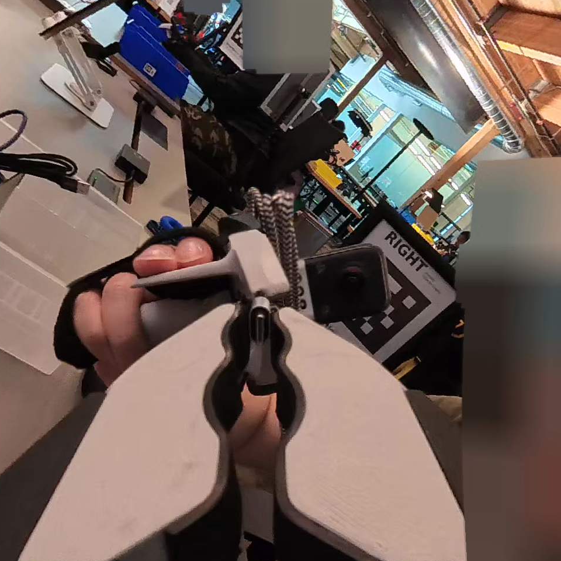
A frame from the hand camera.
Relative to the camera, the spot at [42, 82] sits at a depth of 1.115 m.
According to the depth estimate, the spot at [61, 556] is 0.059 m from the camera.
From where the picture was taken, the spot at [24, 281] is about 0.373 m away.
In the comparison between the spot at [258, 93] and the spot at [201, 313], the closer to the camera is the spot at [201, 313].
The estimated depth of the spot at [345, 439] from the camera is 0.081 m.
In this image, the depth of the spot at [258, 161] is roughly 2.358 m.
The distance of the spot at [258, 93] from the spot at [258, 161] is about 0.381 m.
